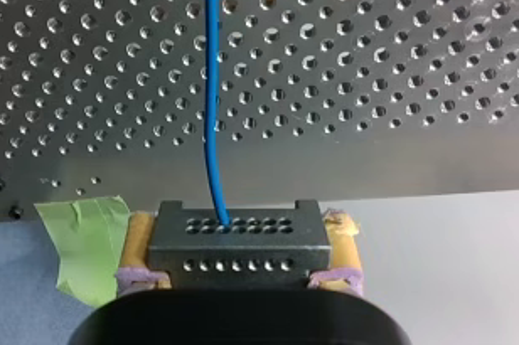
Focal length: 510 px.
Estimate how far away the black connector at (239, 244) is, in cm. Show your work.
Real size: about 3.7 cm
Opposite edges: (149, 244), (329, 244)
Apparent size = 329 - 149 = 180 px
Depth = focal length * real size / apparent size = 510 * 3.7 / 180 = 10.5 cm
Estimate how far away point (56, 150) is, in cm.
34.8
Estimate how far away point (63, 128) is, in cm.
33.5
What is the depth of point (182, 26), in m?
0.285
